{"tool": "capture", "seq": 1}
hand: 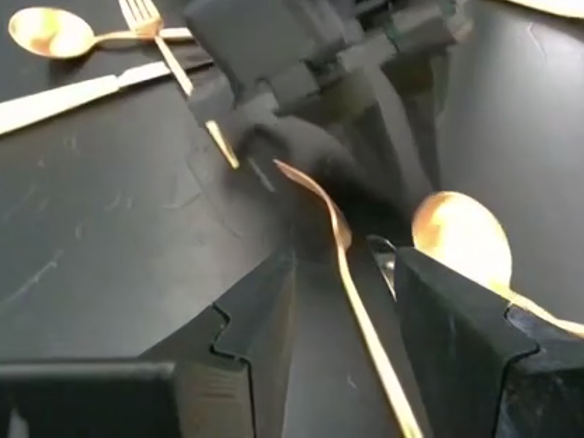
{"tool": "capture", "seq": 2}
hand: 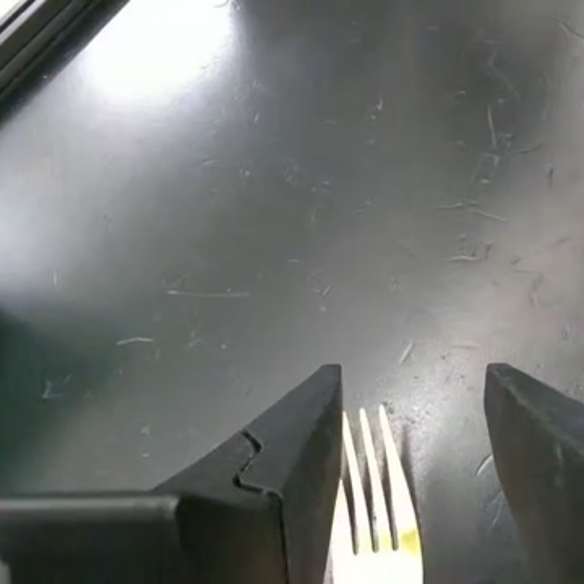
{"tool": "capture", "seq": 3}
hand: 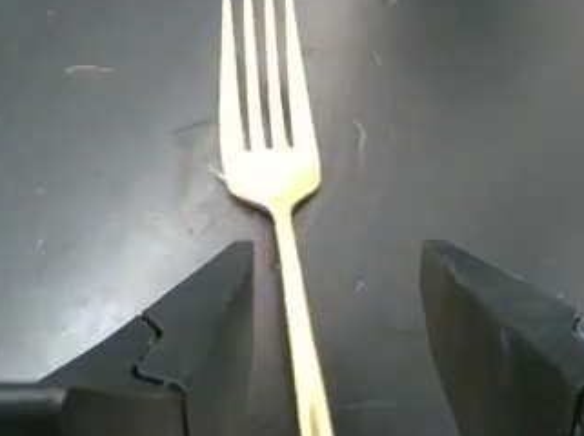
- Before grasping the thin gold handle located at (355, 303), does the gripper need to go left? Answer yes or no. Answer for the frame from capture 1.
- No.
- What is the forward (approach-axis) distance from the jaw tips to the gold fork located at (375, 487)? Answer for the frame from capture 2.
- About 4.0 cm.
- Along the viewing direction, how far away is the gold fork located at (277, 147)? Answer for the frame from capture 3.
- About 16.9 cm.
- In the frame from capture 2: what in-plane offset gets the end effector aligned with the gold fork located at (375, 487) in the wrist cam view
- 0.7 cm left, then 5.9 cm down.
